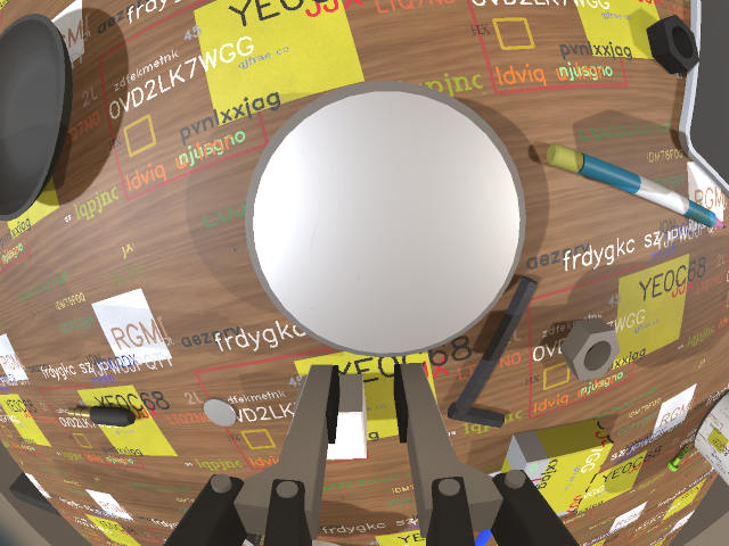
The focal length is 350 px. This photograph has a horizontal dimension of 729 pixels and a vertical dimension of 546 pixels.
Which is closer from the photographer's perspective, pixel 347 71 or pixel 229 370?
pixel 347 71

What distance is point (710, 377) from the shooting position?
160 millimetres

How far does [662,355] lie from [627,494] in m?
0.159

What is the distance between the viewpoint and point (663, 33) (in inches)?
3.44

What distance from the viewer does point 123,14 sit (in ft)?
0.321

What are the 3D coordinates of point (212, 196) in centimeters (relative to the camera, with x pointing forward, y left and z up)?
(12.5, 6.0, 3.0)

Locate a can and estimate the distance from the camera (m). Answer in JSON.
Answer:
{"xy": [385, 218], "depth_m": 0.093}

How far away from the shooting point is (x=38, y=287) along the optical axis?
0.138 metres

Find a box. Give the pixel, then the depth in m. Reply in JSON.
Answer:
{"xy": [560, 461], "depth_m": 0.141}

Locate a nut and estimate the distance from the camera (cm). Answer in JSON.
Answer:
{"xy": [597, 355], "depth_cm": 14.2}

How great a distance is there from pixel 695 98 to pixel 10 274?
15.59 inches

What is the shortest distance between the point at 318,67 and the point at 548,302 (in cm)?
13.5

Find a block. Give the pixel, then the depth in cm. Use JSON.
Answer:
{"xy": [347, 419], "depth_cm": 12.4}

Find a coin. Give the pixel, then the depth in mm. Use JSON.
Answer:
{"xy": [220, 412], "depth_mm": 156}

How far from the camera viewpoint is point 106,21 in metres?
0.098

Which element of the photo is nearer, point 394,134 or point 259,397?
point 394,134

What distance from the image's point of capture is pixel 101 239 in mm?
130

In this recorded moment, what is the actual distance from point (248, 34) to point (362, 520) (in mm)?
270

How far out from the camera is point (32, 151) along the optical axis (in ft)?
0.365

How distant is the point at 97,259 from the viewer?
0.133 metres

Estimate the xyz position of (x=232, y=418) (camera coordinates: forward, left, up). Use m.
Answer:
(0.157, 0.067, -0.074)

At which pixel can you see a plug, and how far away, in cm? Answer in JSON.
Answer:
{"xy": [105, 415], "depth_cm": 15.1}
